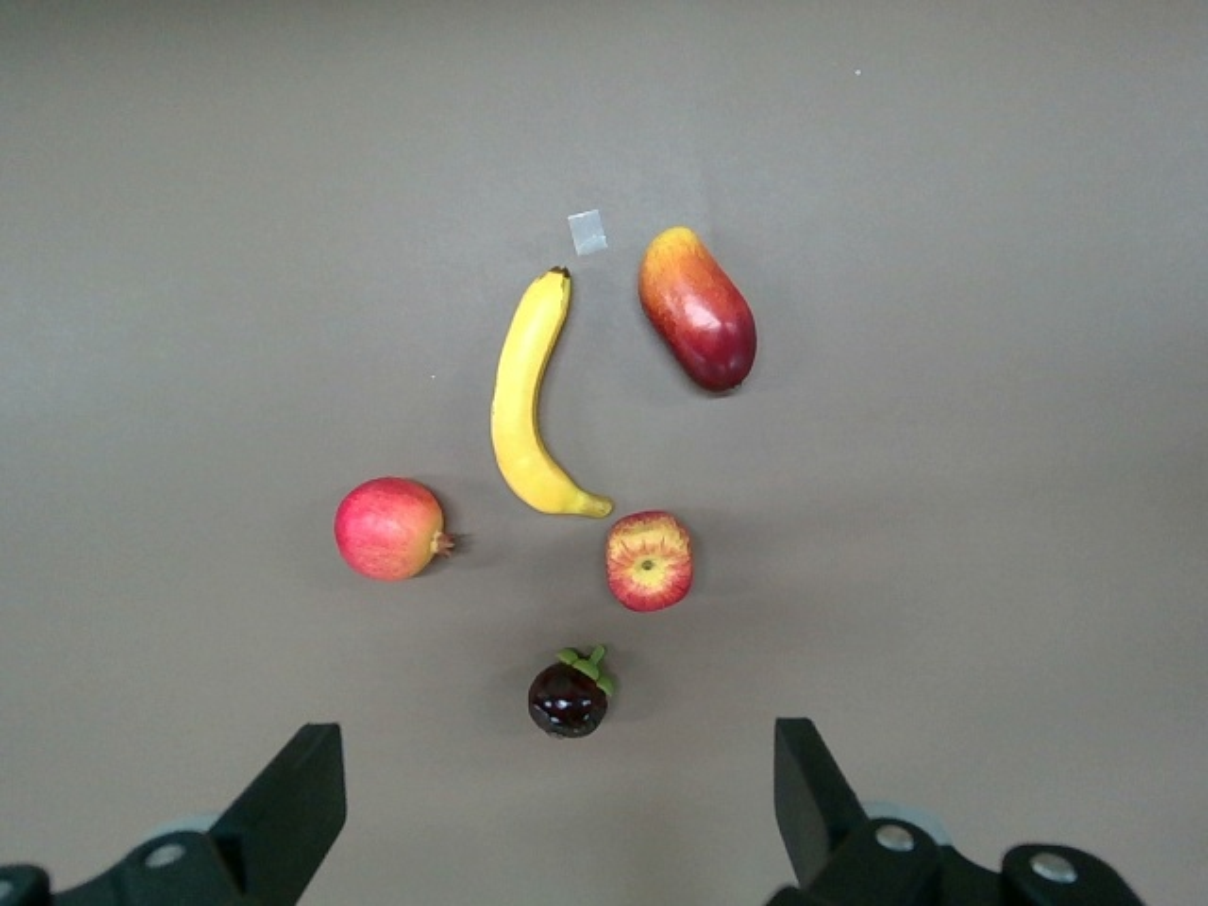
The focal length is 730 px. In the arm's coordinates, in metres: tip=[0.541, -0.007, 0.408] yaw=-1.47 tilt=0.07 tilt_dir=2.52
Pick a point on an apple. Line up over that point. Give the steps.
Apple: at (648, 561)
Spot straight below the gripper: (620, 466)
Offset right in the image ≈ 0.021 m
Offset up in the image ≈ -0.060 m
Image right, in the arm's axes = (cos(yaw), sin(yaw)) = (cos(-1.47), sin(-1.47)) = (0.101, -0.995)
Image up, in the arm's axes = (-sin(yaw), cos(yaw)) = (0.995, 0.101)
Move = offset right × image right + offset up × image up = 0.021 × (0.101, -0.995) + (-0.060) × (0.995, 0.101) = (-0.058, -0.027) m
Goal = tip + move = (0.541, -0.007) + (-0.058, -0.027) = (0.483, -0.034) m
Length of the move = √((-0.058)² + (-0.027)²) = 0.064 m
Lined up before moving (within 0.02 m)? 0.064 ≥ 0.02, so no
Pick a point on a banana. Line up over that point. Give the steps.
Banana: at (531, 397)
Spot straight below the gripper: (620, 466)
Offset right in the image ≈ -0.065 m
Offset up in the image ≈ 0.058 m
Image right, in the arm's axes = (cos(yaw), sin(yaw)) = (cos(-1.47), sin(-1.47)) = (0.101, -0.995)
Image up, in the arm's axes = (-sin(yaw), cos(yaw)) = (0.995, 0.101)
Move = offset right × image right + offset up × image up = -0.065 × (0.101, -0.995) + 0.058 × (0.995, 0.101) = (0.051, 0.071) m
Goal = tip + move = (0.541, -0.007) + (0.051, 0.071) = (0.592, 0.064) m
Length of the move = √(0.051² + 0.071²) = 0.087 m
Lined up before moving (within 0.02 m)? 0.087 ≥ 0.02, so no
